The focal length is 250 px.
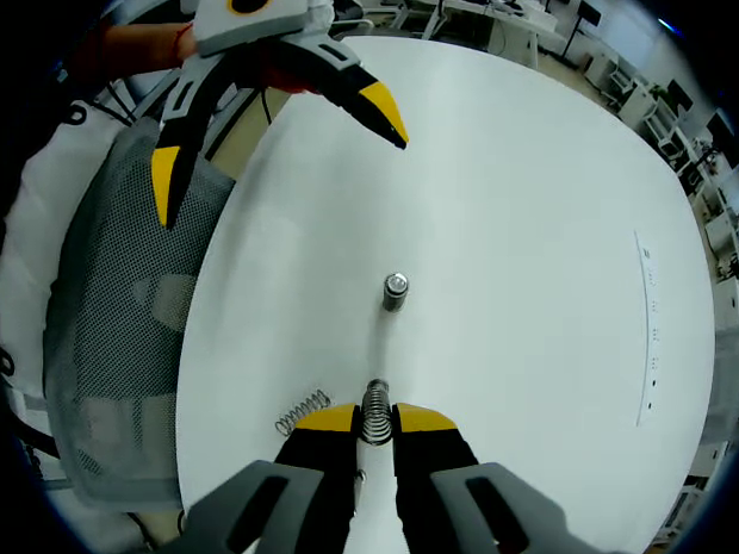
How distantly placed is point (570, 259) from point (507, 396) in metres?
0.17

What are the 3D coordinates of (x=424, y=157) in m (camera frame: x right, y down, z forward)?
(0.061, -0.135, 0.257)

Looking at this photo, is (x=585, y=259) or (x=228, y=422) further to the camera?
(x=585, y=259)

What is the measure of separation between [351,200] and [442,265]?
0.357 ft

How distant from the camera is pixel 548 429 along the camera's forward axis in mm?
161

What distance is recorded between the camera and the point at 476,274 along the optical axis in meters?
0.21

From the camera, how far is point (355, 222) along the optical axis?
0.23 m

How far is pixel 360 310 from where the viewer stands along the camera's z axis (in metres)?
0.21

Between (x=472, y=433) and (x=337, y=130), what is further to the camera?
(x=337, y=130)

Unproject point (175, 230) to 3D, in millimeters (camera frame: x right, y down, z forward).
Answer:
(-226, -57, 226)

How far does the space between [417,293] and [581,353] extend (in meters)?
0.19

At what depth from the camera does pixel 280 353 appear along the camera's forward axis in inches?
7.88

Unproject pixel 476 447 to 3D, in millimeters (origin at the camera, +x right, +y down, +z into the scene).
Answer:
(91, 146, 165)

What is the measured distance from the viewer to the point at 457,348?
0.636 feet

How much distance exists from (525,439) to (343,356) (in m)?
0.19

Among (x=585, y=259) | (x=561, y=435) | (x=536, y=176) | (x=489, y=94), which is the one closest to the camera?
(x=561, y=435)

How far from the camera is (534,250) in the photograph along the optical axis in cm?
21.7

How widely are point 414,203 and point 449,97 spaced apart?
22.7 centimetres

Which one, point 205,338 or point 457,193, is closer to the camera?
point 205,338

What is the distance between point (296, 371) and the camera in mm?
195

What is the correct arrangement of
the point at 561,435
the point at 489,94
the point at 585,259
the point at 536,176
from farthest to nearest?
the point at 489,94 > the point at 536,176 > the point at 585,259 > the point at 561,435

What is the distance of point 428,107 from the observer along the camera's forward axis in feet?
0.95

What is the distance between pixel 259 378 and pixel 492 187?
0.30 meters
